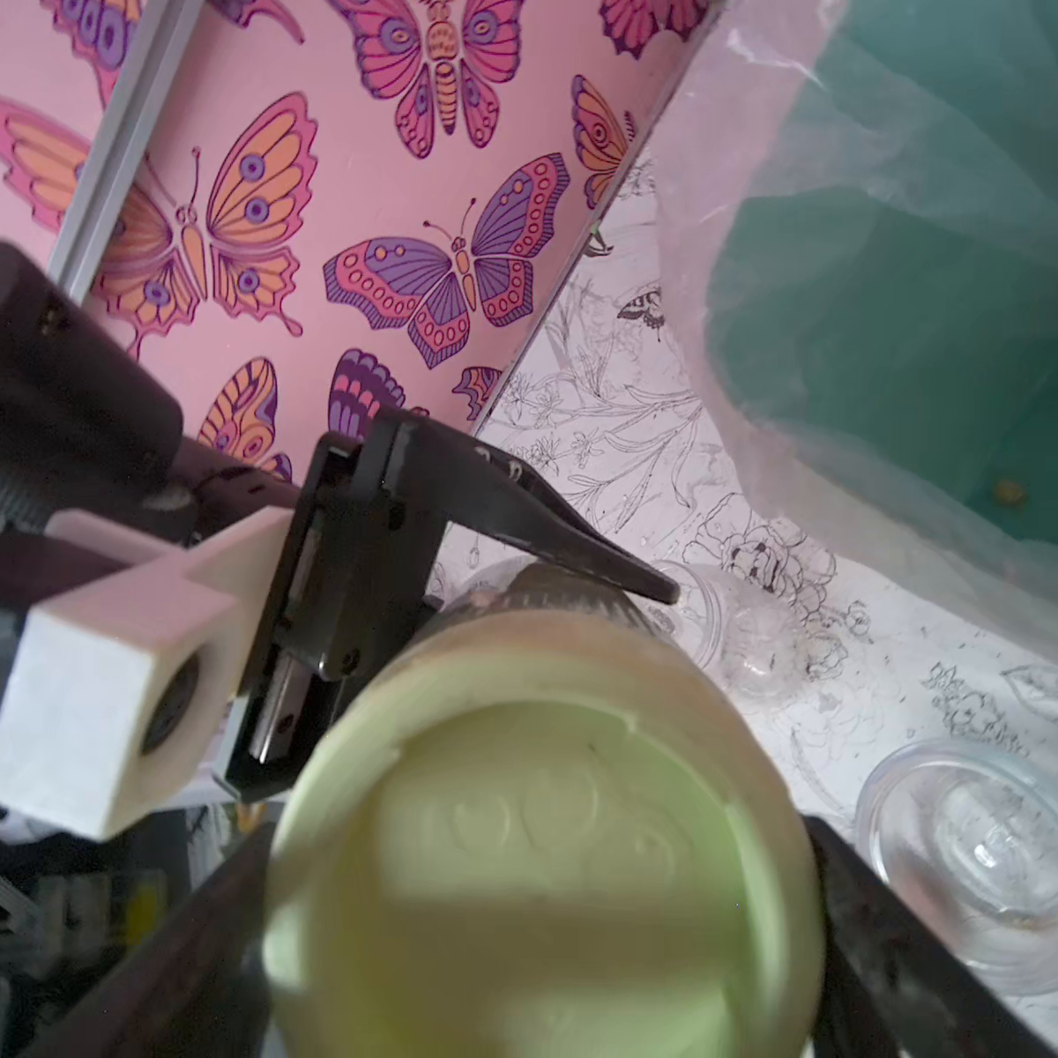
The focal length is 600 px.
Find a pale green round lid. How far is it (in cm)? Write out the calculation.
Position in the image: (542, 868)
Endpoints: (276, 834), (805, 834)
Size in the image = 805 - 276 = 529 px
Physical size ≈ 7.2 cm
Distance from the camera = focal length · physical size / size in the image = 600 · 7.2 / 529 = 8.2 cm
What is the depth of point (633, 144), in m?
0.694
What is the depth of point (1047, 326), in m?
0.266
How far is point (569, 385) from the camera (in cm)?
60.8
